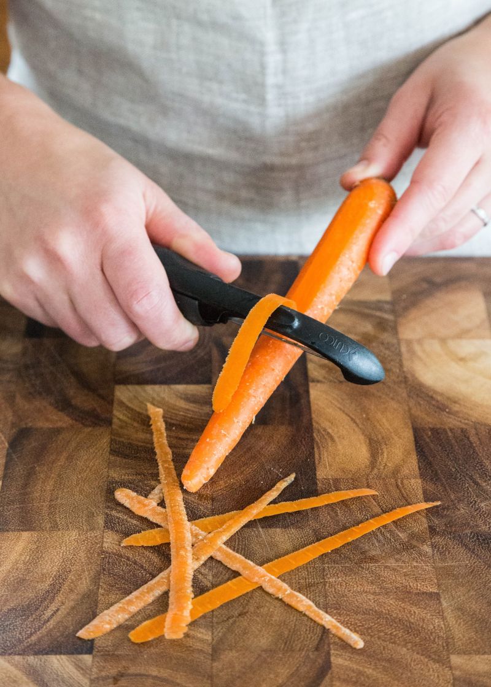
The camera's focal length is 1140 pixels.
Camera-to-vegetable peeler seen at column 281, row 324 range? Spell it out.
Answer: Four hundred seventy-seven millimetres
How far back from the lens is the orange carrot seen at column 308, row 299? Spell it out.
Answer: Five hundred thirty-one millimetres
